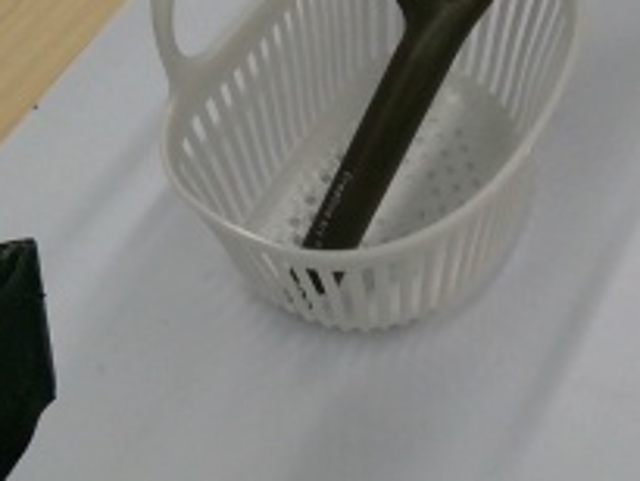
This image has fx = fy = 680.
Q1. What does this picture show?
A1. It shows a white slotted plastic basket holding a dark, long-handled object, set on a pale surface.

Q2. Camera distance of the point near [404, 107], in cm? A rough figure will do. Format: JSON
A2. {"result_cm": 21}

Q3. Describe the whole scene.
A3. A white plastic basket with slotted sides and a perforated bottom sits on a pale surface, with a dark, long-handled object leaning inside it. A black object pokes in at the left edge, and a light wood-coloured area fills the top left corner.

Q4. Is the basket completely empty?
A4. No, there is a dark object resting inside it.

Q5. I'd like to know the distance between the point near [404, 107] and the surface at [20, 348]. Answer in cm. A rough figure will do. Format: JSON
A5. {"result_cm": 15}

